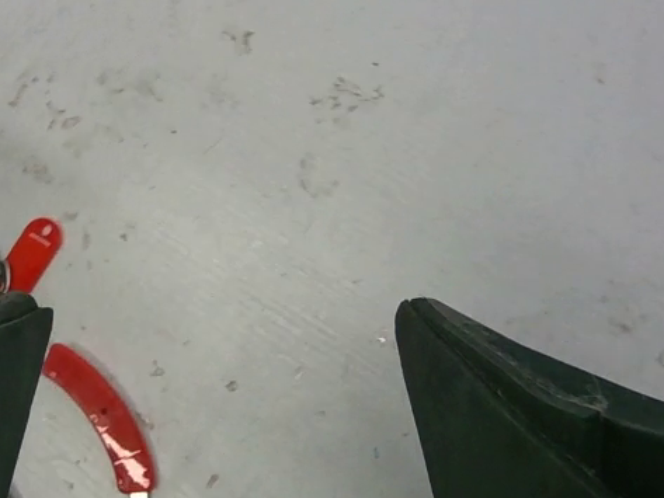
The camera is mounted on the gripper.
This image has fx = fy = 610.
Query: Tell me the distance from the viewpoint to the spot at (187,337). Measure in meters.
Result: 0.292 meters.
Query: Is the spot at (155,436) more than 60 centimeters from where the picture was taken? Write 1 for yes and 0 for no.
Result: 0
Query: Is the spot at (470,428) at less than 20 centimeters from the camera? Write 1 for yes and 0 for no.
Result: 1
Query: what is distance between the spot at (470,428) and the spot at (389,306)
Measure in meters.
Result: 0.187 meters.
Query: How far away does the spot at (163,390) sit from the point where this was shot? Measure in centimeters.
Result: 28.5 centimeters.
